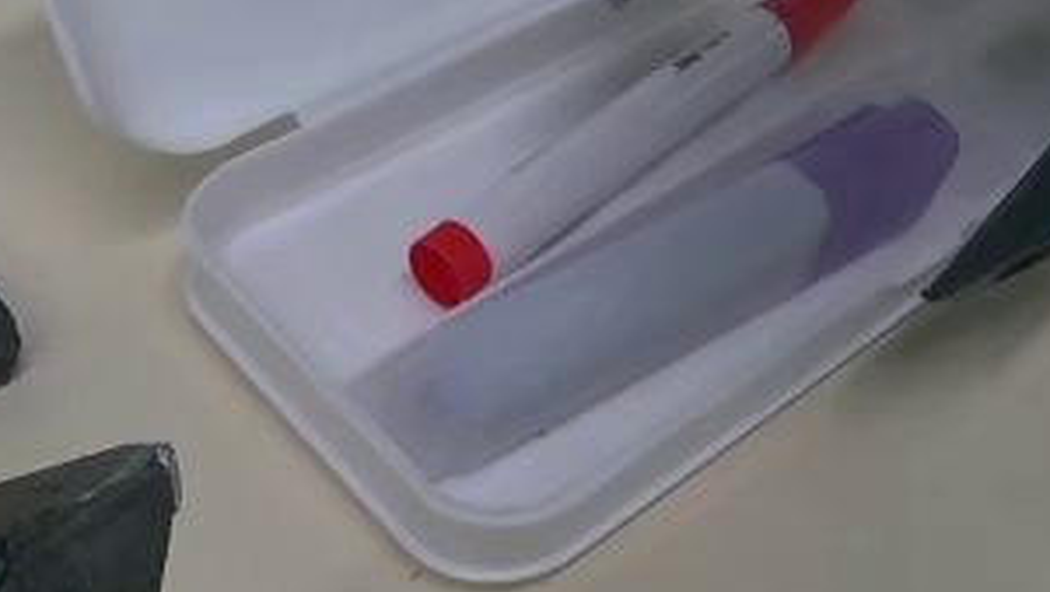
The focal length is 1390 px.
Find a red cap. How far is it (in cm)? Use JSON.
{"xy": [806, 8], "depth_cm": 28.4}
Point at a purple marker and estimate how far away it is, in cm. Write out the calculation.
Location: (736, 243)
Edges: (634, 217), (703, 343)
Size in the image = √((703 − 634)² + (343 − 217)²) = 144 px
Actual size ≈ 2.4 cm
Depth = focal length × actual size ÷ size in the image = 1390 × 2.4 ÷ 144 = 23.2 cm
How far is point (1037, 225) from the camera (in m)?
0.200
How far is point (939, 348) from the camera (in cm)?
24.3
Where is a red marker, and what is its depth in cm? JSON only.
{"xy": [589, 166], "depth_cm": 25.4}
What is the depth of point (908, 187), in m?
0.240
